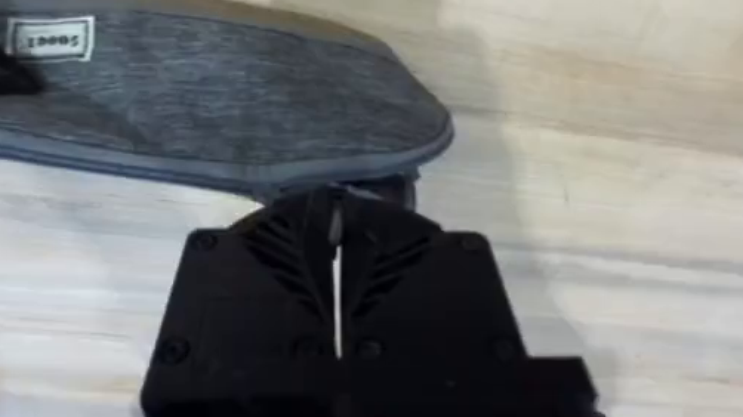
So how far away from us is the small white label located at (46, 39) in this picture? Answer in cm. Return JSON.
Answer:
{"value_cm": 23.3}
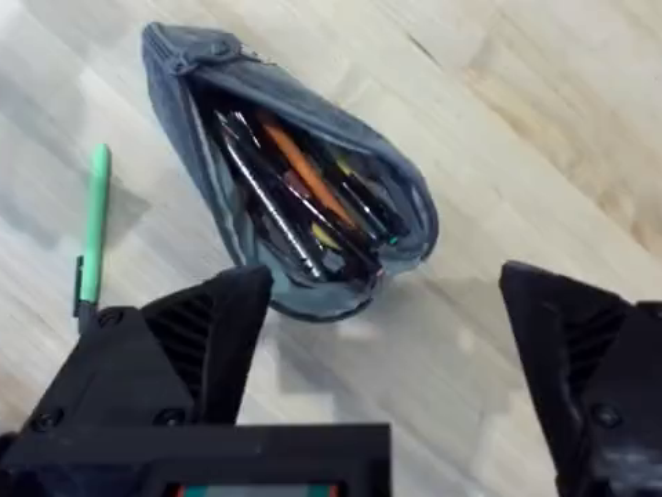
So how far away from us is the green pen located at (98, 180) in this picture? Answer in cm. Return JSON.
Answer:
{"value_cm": 36.3}
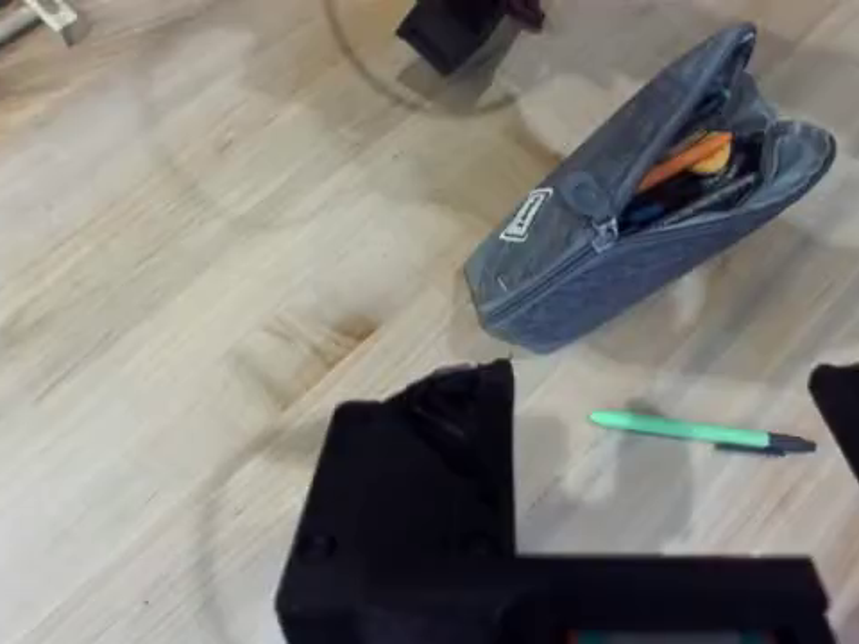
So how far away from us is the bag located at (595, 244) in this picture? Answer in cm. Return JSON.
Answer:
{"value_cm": 32.2}
